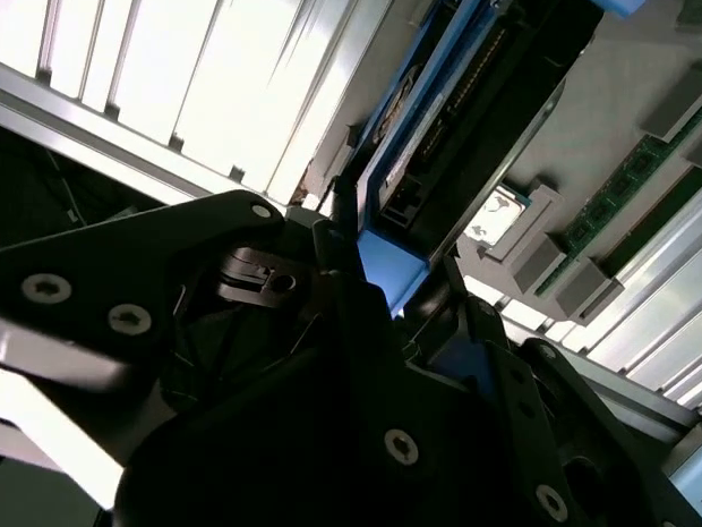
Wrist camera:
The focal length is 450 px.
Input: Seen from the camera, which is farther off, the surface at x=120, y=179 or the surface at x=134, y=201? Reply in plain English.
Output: Farther: the surface at x=134, y=201
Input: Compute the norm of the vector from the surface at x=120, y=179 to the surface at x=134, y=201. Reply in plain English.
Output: ~96.0 cm
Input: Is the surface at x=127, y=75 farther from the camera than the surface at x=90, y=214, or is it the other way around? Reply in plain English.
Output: I'd go with the surface at x=90, y=214.
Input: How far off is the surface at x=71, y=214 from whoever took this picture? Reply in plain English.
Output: Close to 116.0 cm.
